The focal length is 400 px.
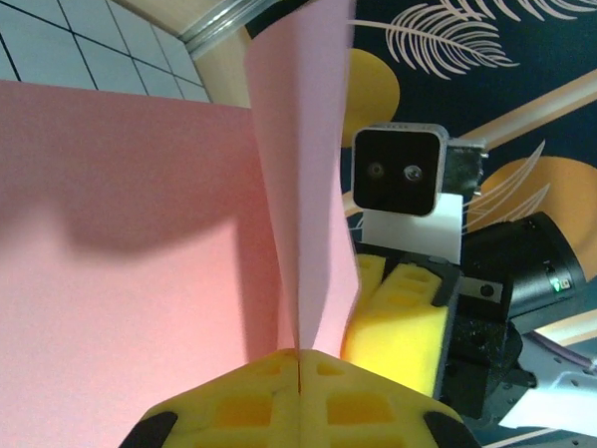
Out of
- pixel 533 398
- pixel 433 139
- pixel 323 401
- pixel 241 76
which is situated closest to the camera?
pixel 323 401

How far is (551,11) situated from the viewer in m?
0.627

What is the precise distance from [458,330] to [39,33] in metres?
0.482

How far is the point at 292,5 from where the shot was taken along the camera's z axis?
2.437 ft

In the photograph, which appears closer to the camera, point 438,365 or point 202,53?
point 438,365

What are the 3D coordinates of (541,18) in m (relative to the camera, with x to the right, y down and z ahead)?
(0.386, -0.326, 0.632)

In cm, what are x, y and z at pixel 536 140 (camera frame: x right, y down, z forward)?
(38.8, -13.6, 64.7)

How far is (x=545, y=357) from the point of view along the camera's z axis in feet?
1.021

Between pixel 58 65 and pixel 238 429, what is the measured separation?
474mm

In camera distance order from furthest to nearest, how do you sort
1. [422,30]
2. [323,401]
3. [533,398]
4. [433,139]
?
[422,30] > [533,398] > [433,139] > [323,401]

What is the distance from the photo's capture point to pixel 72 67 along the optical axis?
1.409ft

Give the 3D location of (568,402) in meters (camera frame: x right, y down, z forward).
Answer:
(0.198, 0.131, 0.290)

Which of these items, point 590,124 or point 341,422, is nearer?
point 341,422

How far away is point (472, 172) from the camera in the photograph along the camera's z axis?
0.187 metres

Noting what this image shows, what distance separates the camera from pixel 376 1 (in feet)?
2.315

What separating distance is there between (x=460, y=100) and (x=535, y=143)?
0.454ft

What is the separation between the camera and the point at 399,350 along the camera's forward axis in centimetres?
12.9

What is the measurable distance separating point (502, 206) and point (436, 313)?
618 mm

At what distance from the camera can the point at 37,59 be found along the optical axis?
0.387m

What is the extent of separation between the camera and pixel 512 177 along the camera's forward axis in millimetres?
663

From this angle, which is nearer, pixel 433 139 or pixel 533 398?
pixel 433 139

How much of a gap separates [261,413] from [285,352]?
0.057 feet

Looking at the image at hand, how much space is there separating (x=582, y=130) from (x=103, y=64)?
706mm
